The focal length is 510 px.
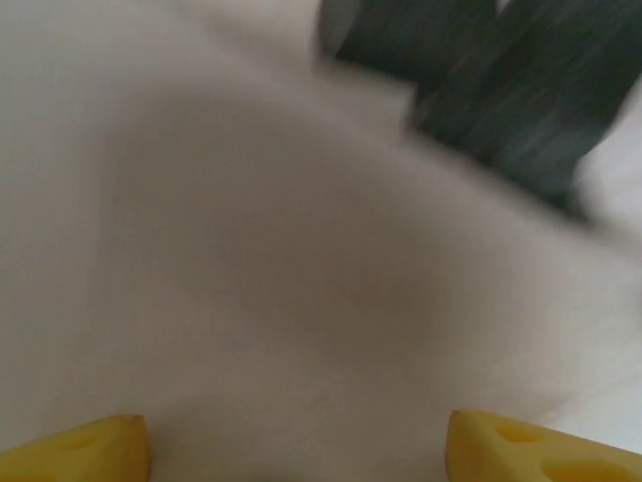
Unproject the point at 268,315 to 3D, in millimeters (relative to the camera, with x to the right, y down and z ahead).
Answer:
(-13, 18, 123)

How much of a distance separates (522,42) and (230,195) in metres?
0.08

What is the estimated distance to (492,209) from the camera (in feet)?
0.41

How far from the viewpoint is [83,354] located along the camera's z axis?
121 millimetres

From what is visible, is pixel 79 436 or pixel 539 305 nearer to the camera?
pixel 79 436

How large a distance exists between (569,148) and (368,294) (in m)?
0.06

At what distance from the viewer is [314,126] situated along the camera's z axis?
0.12 meters

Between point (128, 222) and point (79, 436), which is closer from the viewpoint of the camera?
point (79, 436)

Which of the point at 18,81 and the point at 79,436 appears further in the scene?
the point at 18,81

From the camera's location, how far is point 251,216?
0.12 metres

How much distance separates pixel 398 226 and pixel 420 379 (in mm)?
38

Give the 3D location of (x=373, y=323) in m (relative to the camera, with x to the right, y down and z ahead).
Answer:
(0.013, 0.020, 0.125)

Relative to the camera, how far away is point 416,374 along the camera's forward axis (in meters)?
0.13

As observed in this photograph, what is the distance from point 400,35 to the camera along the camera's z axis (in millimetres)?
118

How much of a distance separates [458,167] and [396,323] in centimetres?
4.0

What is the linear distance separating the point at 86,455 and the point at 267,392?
0.185 ft

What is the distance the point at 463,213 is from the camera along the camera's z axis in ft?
0.41

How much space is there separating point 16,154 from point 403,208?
3.64 inches

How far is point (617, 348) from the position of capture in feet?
0.42

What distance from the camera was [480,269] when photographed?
0.411 ft

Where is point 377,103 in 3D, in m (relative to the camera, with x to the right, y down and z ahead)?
(0.013, -0.032, 0.120)
